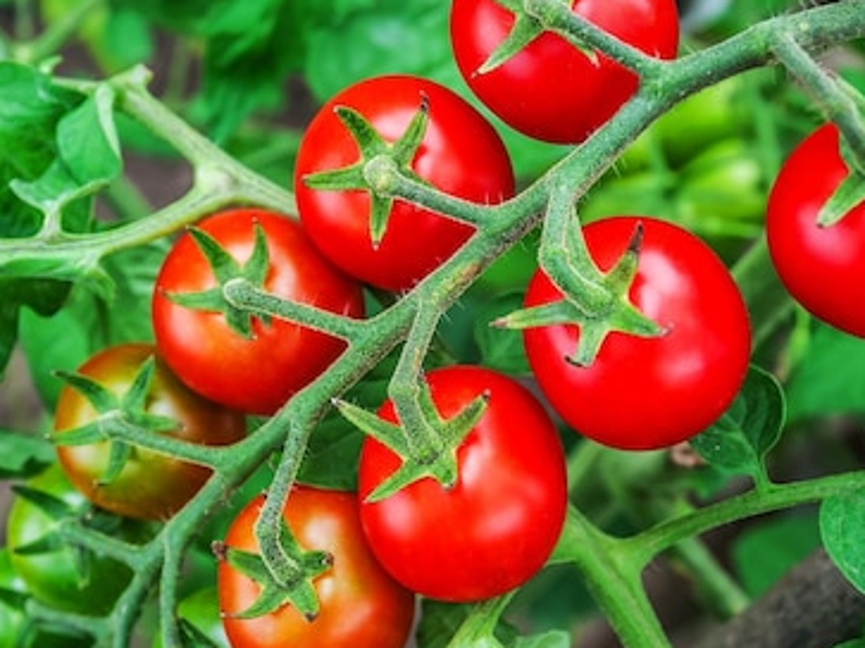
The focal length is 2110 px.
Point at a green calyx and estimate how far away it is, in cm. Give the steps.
Pixel: (585, 287)
Edges: (551, 194), (604, 341)
Size in pixels = sqrt((604 - 551)^2 + (341 - 194)^2) = 156 px
Actual size: about 1.8 cm
Distance = focal length * actual size / size in pixels = 2110 * 1.8 / 156 = 24.3 cm
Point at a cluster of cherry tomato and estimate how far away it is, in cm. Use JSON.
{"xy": [487, 458], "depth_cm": 26.4}
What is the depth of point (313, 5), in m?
0.367
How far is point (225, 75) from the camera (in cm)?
37.6
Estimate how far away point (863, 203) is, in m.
0.247
